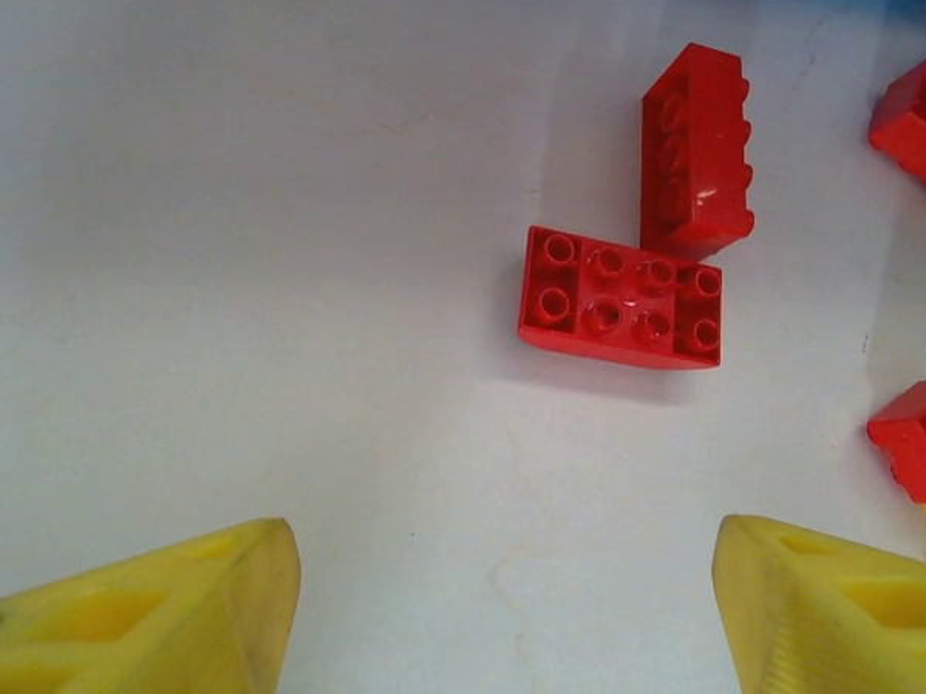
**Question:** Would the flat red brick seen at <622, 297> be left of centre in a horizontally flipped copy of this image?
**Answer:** Yes

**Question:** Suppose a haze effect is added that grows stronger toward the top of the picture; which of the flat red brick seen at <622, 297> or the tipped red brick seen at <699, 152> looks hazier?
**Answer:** The tipped red brick

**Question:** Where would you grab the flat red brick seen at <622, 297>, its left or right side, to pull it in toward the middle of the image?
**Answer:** Left

